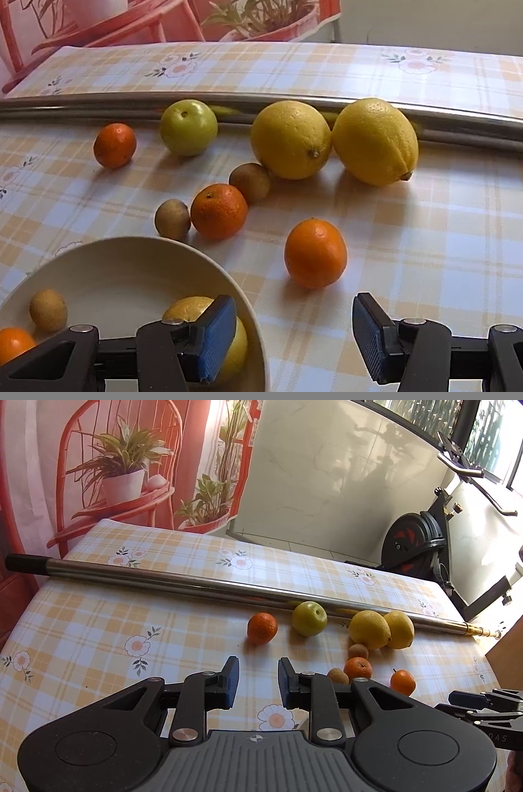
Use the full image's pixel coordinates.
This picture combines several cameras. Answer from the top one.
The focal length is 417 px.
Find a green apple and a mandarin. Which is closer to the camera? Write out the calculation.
Green apple: at (188, 127), depth ~ 31.7 cm
Mandarin: at (316, 253), depth ~ 22.9 cm
Compare the depths: 22.9 < 31.7
Closer to the camera: mandarin
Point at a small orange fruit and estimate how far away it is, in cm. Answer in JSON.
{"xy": [114, 145], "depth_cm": 32.7}
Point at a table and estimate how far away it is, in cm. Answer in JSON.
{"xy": [507, 261], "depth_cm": 23.6}
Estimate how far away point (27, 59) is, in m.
0.652
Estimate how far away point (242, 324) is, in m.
0.204
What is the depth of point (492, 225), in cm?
25.6
